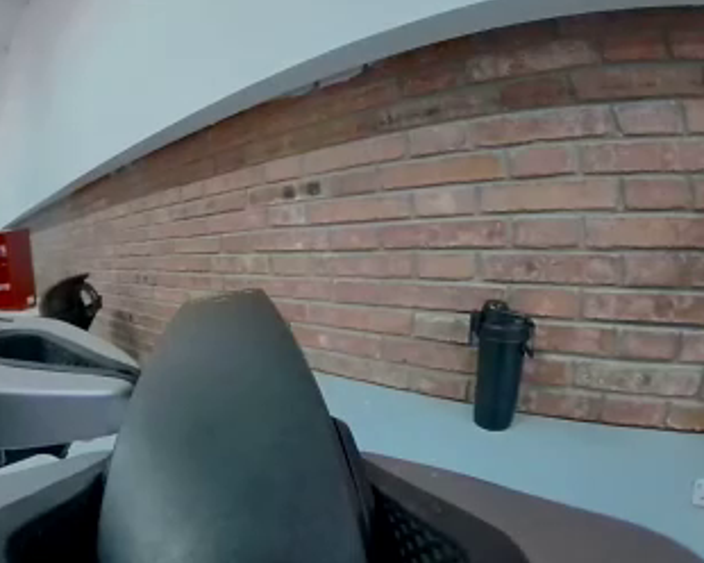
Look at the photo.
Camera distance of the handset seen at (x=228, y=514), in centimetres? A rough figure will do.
6 centimetres
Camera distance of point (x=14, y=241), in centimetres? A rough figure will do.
134 centimetres
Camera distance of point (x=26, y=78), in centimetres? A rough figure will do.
130 centimetres
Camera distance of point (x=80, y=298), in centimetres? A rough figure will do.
98 centimetres
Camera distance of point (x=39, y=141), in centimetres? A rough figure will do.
124 centimetres
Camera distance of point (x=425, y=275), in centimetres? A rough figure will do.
68 centimetres
